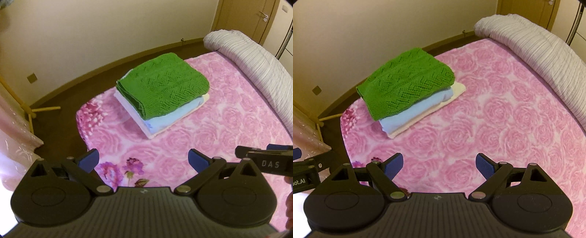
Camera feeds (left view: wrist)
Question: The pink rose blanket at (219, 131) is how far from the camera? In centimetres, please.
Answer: 49.2 cm.

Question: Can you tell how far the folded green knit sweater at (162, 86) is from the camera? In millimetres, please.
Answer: 397 mm.

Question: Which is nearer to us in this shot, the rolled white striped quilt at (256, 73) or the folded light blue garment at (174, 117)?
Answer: The folded light blue garment.

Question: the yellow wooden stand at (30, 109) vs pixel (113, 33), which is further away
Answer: Pixel (113, 33).

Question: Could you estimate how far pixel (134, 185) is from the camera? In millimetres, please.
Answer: 369 mm.

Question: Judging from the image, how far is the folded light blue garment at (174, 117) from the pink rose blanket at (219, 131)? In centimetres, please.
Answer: 23.5 cm.

